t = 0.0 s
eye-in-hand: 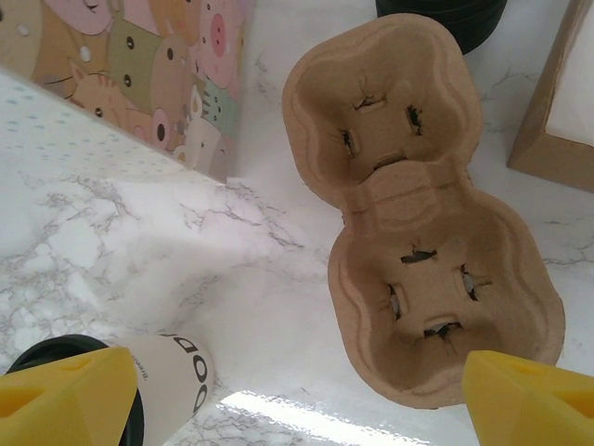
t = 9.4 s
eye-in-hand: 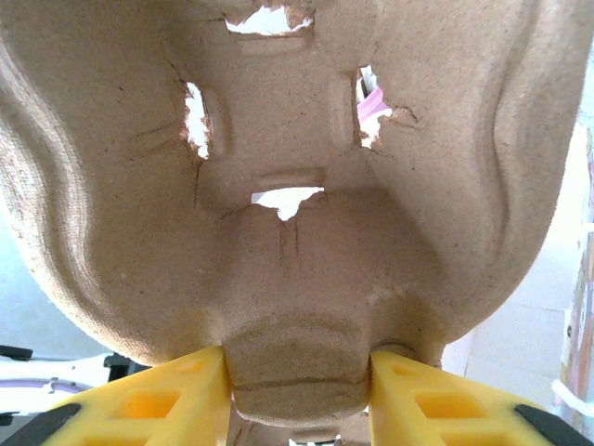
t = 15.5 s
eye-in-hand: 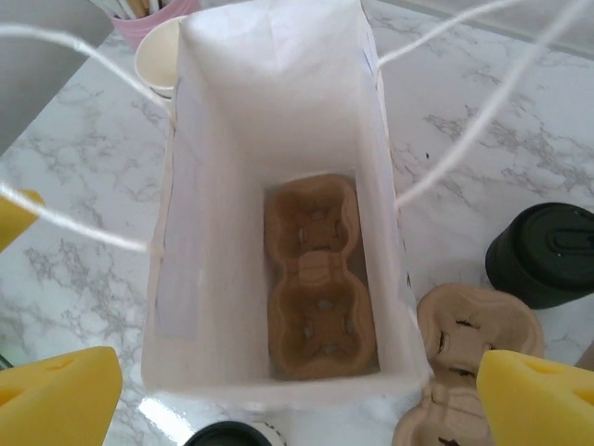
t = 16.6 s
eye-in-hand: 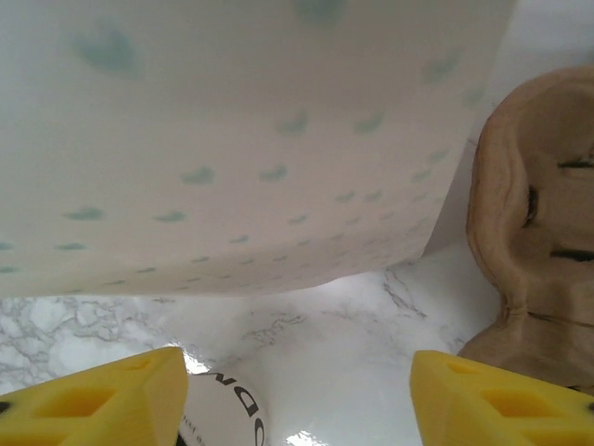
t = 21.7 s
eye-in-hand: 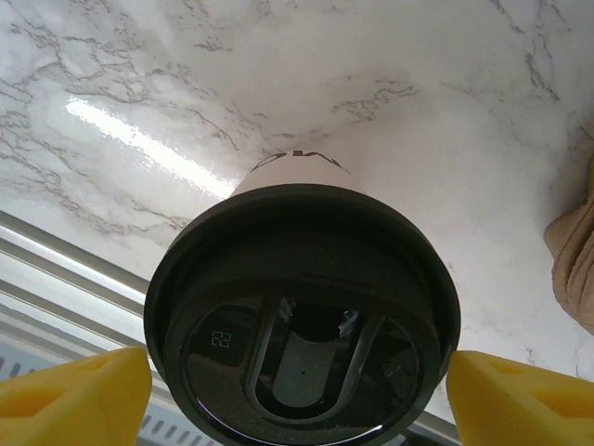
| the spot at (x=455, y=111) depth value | 18.3 cm |
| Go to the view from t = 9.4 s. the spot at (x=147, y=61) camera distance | 8.0 cm |
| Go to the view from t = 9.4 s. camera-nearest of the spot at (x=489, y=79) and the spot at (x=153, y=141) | the spot at (x=489, y=79) |
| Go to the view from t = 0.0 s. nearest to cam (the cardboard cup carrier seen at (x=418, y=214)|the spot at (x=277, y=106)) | the cardboard cup carrier seen at (x=418, y=214) |
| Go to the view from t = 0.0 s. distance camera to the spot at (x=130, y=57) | 16.6 cm |
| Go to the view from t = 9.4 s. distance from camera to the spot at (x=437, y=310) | 8.3 cm |
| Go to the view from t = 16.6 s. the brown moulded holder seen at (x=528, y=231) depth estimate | 18.0 cm |
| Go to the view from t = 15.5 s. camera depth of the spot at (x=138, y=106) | 56.1 cm |
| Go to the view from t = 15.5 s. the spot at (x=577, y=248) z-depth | 31.1 cm |
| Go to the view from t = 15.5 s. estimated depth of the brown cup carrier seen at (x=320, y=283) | 37.4 cm |
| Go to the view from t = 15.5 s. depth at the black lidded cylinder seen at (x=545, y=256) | 31.4 cm |
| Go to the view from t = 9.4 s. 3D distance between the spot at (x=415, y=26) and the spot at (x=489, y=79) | 2.0 cm |
